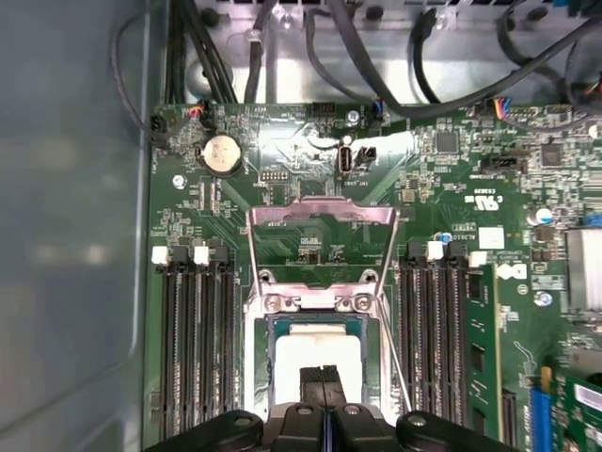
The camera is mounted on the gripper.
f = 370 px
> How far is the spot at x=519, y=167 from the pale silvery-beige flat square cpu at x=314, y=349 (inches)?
Measured point to point, the spot at x=519, y=167 and the pale silvery-beige flat square cpu at x=314, y=349 are 5.8 in apart.
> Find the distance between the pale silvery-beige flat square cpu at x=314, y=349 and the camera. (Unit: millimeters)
The z-distance from the camera to the pale silvery-beige flat square cpu at x=314, y=349 is 187 mm.
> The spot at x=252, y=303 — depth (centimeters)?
The depth of the spot at x=252, y=303 is 19.5 cm.
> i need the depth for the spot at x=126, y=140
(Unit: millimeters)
The spot at x=126, y=140 lies at roughly 182 mm from the camera.
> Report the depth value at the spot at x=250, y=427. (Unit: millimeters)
The spot at x=250, y=427 lies at roughly 101 mm from the camera.
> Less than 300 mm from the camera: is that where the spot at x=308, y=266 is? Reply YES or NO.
YES
